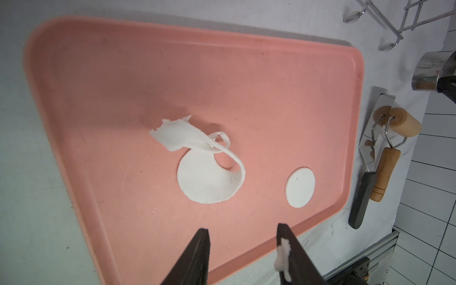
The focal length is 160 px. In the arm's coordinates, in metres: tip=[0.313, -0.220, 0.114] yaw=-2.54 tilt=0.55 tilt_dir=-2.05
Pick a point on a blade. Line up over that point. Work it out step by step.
Blade: pixel (385, 101)
Where the gripper would land: (192, 174)
Offset right in the picture ≈ 0.371 m
Offset up in the picture ≈ 0.075 m
Picture right, in the arm's axes = (cos(yaw), sin(yaw)) = (cos(-2.54), sin(-2.54)) = (-0.824, -0.566)
Picture up, in the arm's axes = (-sin(yaw), cos(yaw)) = (0.566, -0.824)
Move = offset right * picture right + offset up * picture up = 0.371 * (-0.824, -0.566) + 0.075 * (0.566, -0.824) = (-0.263, -0.272) m
Goal = tip + move = (0.313, -0.220) + (-0.263, -0.272) = (0.050, -0.492) m
Distance to move = sqrt((-0.263)^2 + (-0.272)^2) = 0.378 m
Lined up before moving (within 0.02 m)? 0.378 >= 0.02, so no
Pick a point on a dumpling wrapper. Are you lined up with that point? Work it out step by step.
Dumpling wrapper: pixel (209, 184)
Where the gripper would land: (192, 174)
Offset right in the picture ≈ 0.018 m
Offset up in the picture ≈ -0.014 m
Picture right, in the arm's axes = (cos(yaw), sin(yaw)) = (cos(-2.54), sin(-2.54)) = (-0.824, -0.566)
Picture up, in the arm's axes = (-sin(yaw), cos(yaw)) = (0.566, -0.824)
Move = offset right * picture right + offset up * picture up = 0.018 * (-0.824, -0.566) + (-0.014) * (0.566, -0.824) = (-0.023, 0.001) m
Goal = tip + move = (0.313, -0.220) + (-0.023, 0.001) = (0.290, -0.219) m
Distance to move = sqrt((-0.023)^2 + 0.001^2) = 0.023 m
Lined up (within 0.02 m)? 0.023 >= 0.02, so no
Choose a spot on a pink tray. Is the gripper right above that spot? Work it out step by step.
Pink tray: pixel (116, 75)
Where the gripper would land: (192, 174)
Offset right in the picture ≈ -0.057 m
Offset up in the picture ≈ 0.091 m
Picture right, in the arm's axes = (cos(yaw), sin(yaw)) = (cos(-2.54), sin(-2.54)) = (-0.824, -0.566)
Picture up, in the arm's axes = (-sin(yaw), cos(yaw)) = (0.566, -0.824)
Move = offset right * picture right + offset up * picture up = -0.057 * (-0.824, -0.566) + 0.091 * (0.566, -0.824) = (0.098, -0.043) m
Goal = tip + move = (0.313, -0.220) + (0.098, -0.043) = (0.411, -0.263) m
Distance to move = sqrt(0.098^2 + (-0.043)^2) = 0.107 m
Lined up (within 0.02 m)? 0.107 >= 0.02, so no
